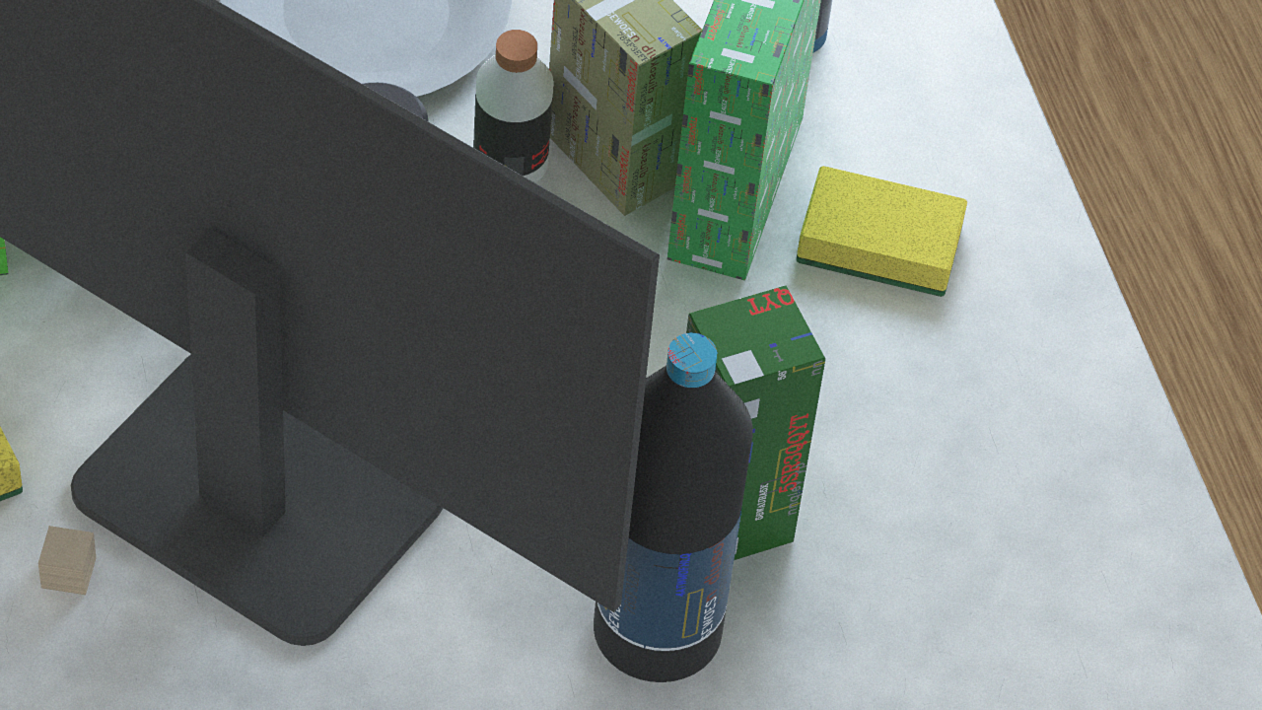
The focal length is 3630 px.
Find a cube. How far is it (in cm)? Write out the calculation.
Location: (67, 560)
Edges: (62, 591), (72, 530)
Size in pixels = √((72 - 62)² + (591 - 530)²) = 62 px
Physical size ≈ 4.2 cm
Depth = focal length × physical size / size in pixels = 3630 × 4.2 / 62 = 245.9 cm
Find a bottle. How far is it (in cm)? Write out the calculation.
Location: (515, 106)
Edges: (475, 102), (551, 108)
Size in pixels = √((551 - 475)² + (108 - 102)²) = 76 px
Physical size ≈ 5.5 cm
Depth = focal length × physical size / size in pixels = 3630 × 5.5 / 76 = 262.7 cm
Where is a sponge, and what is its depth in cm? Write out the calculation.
Location: (881, 231)
Edges: (807, 213), (955, 248)
Size in pixels = √((955 - 807)² + (248 - 213)²) = 152 px
Physical size ≈ 11.1 cm
Depth = focal length × physical size / size in pixels = 3630 × 11.1 / 152 = 265.1 cm
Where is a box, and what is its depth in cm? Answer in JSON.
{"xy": [621, 93], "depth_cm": 258.3}
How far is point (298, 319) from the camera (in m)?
2.30
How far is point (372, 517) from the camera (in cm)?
248.9
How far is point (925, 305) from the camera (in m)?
2.64
